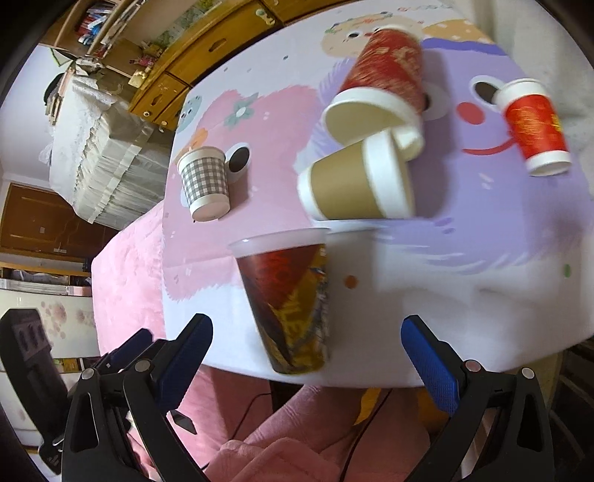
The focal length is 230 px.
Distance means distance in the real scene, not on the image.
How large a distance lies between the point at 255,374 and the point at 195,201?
296mm

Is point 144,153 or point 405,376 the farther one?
point 144,153

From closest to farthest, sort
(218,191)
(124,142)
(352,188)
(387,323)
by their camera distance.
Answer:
(352,188) < (387,323) < (218,191) < (124,142)

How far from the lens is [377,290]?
10.34 inches

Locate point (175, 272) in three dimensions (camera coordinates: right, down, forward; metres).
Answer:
(-0.290, 0.041, 0.453)

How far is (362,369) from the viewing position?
0.838 ft

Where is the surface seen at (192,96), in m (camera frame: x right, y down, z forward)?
(-0.359, -0.501, 0.536)

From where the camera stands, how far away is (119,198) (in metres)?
1.63

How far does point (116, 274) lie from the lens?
97.0 cm

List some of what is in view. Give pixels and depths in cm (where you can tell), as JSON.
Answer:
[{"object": "brown cup", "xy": [353, 185], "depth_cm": 20.6}, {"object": "small red cup", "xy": [535, 125]}, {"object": "dark patterned plastic cup", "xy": [290, 296]}, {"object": "bookshelf", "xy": [100, 22]}, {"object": "grey checked cup", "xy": [204, 182], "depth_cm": 33.2}, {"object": "big red cup", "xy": [386, 70]}]

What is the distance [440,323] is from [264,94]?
0.51 m

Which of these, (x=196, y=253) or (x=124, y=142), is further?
(x=124, y=142)

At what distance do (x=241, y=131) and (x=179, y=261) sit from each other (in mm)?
305

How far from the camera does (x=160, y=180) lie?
1.66 m

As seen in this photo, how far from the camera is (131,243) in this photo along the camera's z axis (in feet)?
2.87

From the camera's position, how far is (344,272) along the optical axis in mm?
283

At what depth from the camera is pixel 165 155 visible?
1.39 m

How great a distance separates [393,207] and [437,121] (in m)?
0.17
